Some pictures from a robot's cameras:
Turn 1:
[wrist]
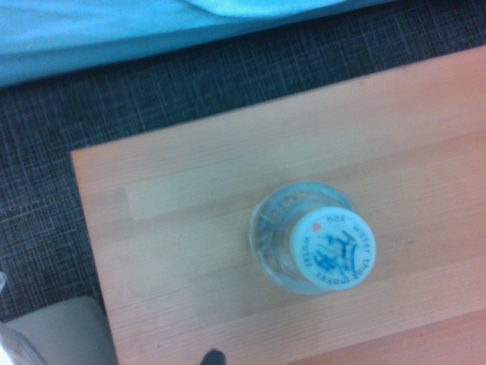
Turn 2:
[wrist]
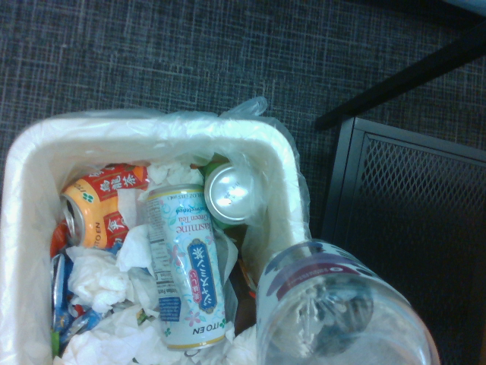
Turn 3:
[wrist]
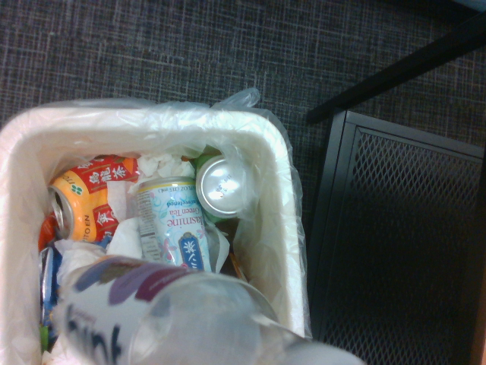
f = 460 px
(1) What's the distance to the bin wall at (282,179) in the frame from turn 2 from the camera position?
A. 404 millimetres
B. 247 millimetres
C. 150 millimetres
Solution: A
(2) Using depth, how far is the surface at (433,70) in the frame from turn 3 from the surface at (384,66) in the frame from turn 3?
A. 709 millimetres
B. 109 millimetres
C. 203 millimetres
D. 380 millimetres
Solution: B
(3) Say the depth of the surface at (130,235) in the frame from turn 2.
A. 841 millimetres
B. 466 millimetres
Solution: B
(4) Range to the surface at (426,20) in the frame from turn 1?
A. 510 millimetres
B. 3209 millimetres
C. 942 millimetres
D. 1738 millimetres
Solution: C
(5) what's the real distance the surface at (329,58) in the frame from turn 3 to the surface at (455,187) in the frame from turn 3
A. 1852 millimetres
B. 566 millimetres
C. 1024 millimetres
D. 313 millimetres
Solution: D
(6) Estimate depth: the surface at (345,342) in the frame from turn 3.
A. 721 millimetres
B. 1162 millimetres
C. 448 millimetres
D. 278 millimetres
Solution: A
